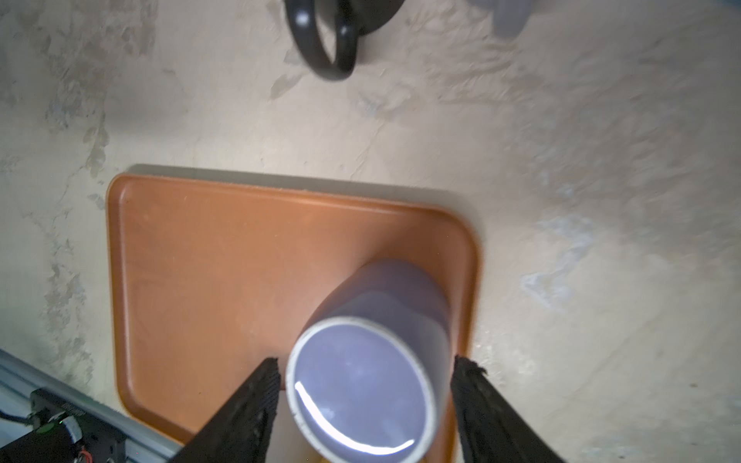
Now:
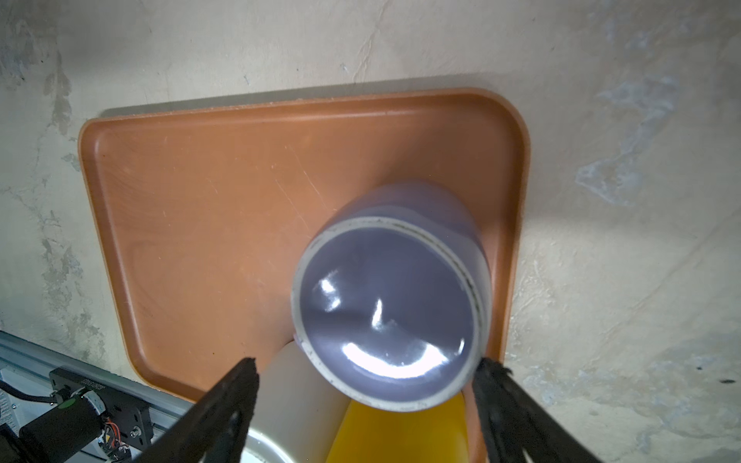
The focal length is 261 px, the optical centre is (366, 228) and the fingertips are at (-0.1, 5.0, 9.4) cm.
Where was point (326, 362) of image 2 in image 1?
[308, 429]
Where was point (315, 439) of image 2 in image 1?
out of view
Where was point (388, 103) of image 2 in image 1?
[375, 204]
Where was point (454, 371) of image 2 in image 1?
[407, 453]
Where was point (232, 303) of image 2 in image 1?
[224, 348]
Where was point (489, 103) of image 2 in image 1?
[452, 219]
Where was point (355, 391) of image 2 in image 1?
[332, 453]
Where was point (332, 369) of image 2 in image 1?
[314, 433]
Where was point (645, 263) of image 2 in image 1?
[575, 361]
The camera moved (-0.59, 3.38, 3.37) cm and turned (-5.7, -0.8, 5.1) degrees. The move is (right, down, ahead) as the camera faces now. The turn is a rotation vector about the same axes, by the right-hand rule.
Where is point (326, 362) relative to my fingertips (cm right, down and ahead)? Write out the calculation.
Same point in image 1: (308, 429)
Lens distortion: small, but non-square pixels can throw off triangulation
Depth by eye ≈ 10.5 cm
Right of the camera ≈ -1.6 cm
Down from the camera ≈ 5.0 cm
From the fingertips = (right, down, depth) - fingertips = (-1.6, 5.0, 10.5) - (-0.1, 5.0, 9.4) = (-1.5, 0.0, 1.1) cm
If I closed now, would that point be between the fingertips? maybe
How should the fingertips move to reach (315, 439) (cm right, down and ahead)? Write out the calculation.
Same point in image 1: out of view, so can't triangulate
Depth by eye ≈ 16.0 cm
Right of the camera ≈ -3.1 cm
Down from the camera ≈ 12.1 cm
From the fingertips = (right, down, depth) - fingertips = (-3.1, 12.1, 16.0) - (-0.1, 5.0, 9.4) = (-3.0, 7.1, 6.6) cm
If I closed now, would that point be between the fingertips? no
